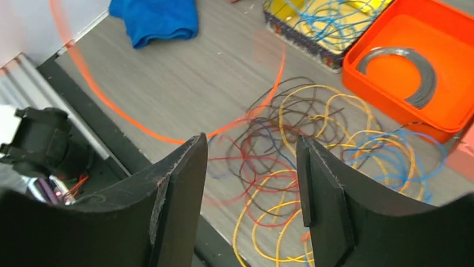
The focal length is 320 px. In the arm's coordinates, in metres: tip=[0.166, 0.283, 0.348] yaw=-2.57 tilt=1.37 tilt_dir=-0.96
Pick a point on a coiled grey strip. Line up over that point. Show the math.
Coiled grey strip: at (425, 92)
Where the gripper would land: (296, 233)
Gap right in the image ≈ 0.207 m
Gap up in the image ≈ 0.198 m
Image right, in the arm's axes = (cos(yaw), sin(yaw)) = (cos(-2.57), sin(-2.57)) = (-0.841, -0.541)
Image up, in the arm's axes = (-sin(yaw), cos(yaw)) = (0.541, -0.841)
Move = gap right * image right + gap up * image up = 0.207 * (-0.841, -0.541) + 0.198 * (0.541, -0.841) = (-0.067, -0.279) m
Goal = tip + move = (0.166, 0.283) + (-0.067, -0.279) = (0.099, 0.004) m
Length of the move = sqrt((-0.067)^2 + (-0.279)^2) = 0.287 m
Lined up before the move (within 0.02 m)? 0.287 >= 0.02, so no
